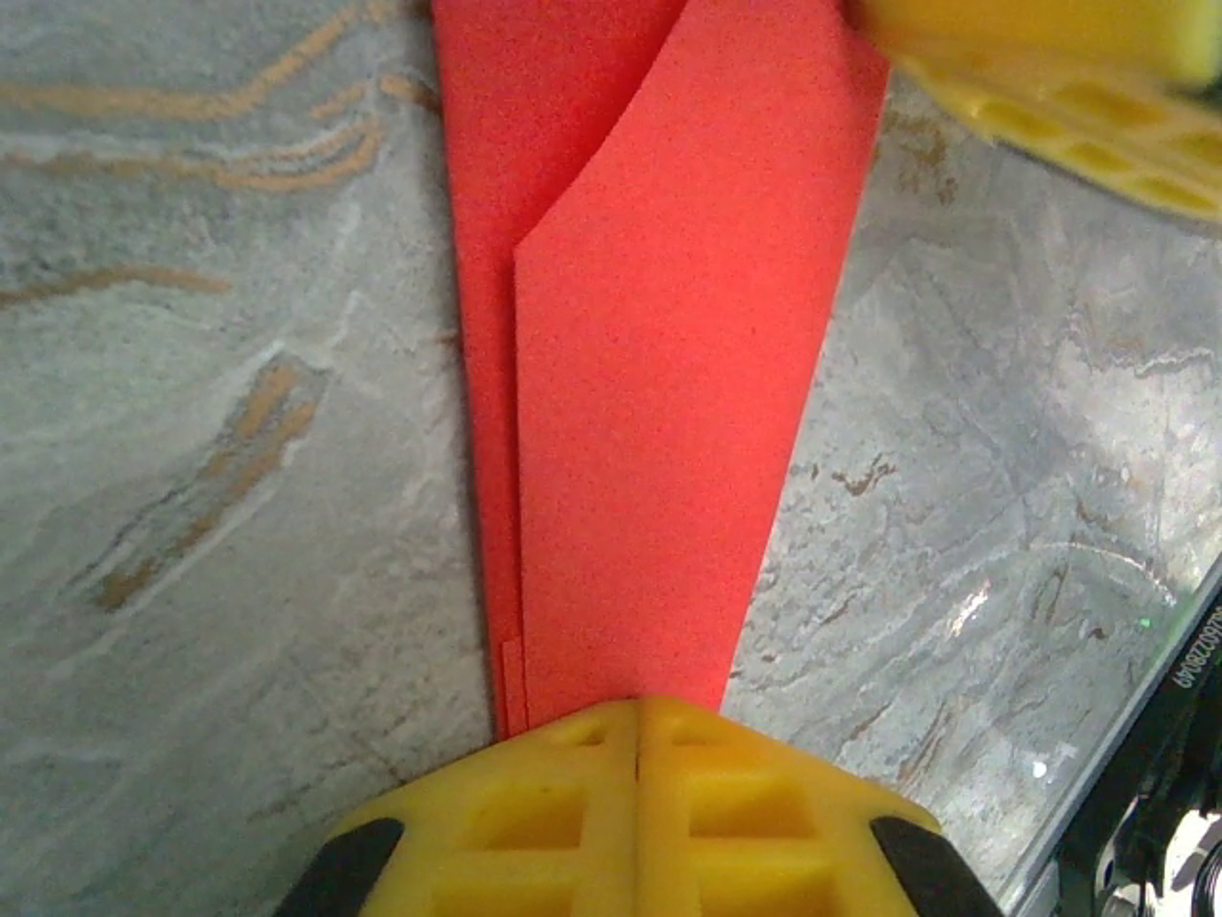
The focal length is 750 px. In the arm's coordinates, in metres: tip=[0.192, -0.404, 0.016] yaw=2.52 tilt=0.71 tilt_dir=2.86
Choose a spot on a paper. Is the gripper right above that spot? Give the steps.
Paper: at (659, 161)
Spot straight below the gripper: (621, 735)
Offset right in the image ≈ 0.003 m
Offset up in the image ≈ 0.068 m
Image right, in the arm's axes = (cos(yaw), sin(yaw)) = (cos(2.52), sin(2.52)) = (-0.813, 0.582)
Image up, in the arm's axes = (-sin(yaw), cos(yaw)) = (-0.582, -0.813)
Move = offset right × image right + offset up × image up = 0.003 × (-0.813, 0.582) + 0.068 × (-0.582, -0.813) = (-0.042, -0.054) m
Goal = tip + move = (0.192, -0.404) + (-0.042, -0.054) = (0.150, -0.458) m
Distance to move = √((-0.042)² + (-0.054)²) = 0.068 m
Lined up (within 0.02 m)? 0.068 ≥ 0.02, so no
